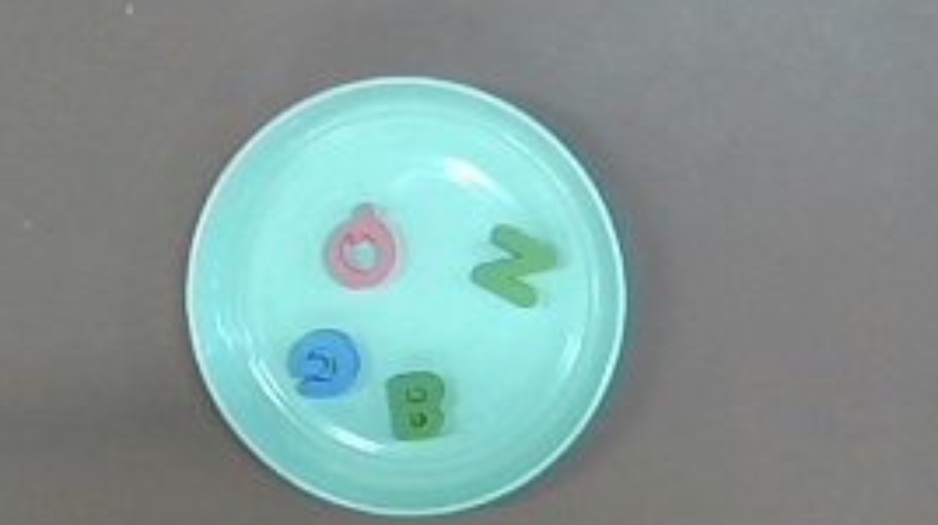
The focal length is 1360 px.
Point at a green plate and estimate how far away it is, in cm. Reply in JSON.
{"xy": [404, 250], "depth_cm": 63.0}
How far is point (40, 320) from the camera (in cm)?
64.5
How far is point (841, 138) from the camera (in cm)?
61.7
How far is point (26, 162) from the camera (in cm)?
63.2
